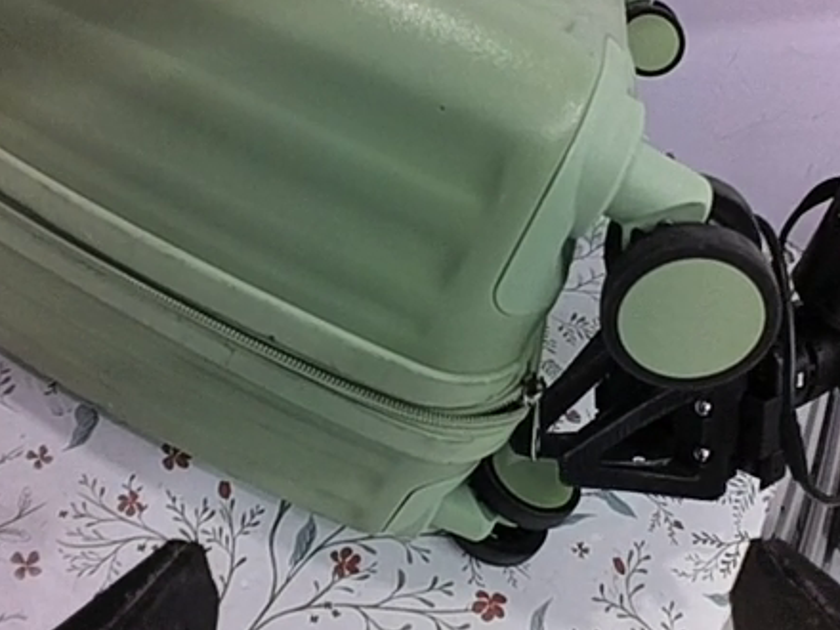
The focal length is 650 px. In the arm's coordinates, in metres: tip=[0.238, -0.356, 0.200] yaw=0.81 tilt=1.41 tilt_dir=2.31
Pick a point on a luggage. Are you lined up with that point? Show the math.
Luggage: at (256, 115)
Going straight down, the gripper lands: below the image
Gap right in the image ≈ -0.066 m
Gap up in the image ≈ 0.111 m
Image right, in the arm's axes = (cos(yaw), sin(yaw)) = (cos(0.81), sin(0.81)) = (0.689, 0.724)
Image up, in the arm's axes = (-sin(yaw), cos(yaw)) = (-0.724, 0.689)
Move = gap right × image right + gap up × image up = -0.066 × (0.689, 0.724) + 0.111 × (-0.724, 0.689) = (-0.126, 0.029) m
Goal = tip + move = (0.238, -0.356) + (-0.126, 0.029) = (0.112, -0.327) m
Length of the move = √((-0.126)² + 0.029²) = 0.129 m
Lined up (within 0.02 m)? 0.129 ≥ 0.02, so no
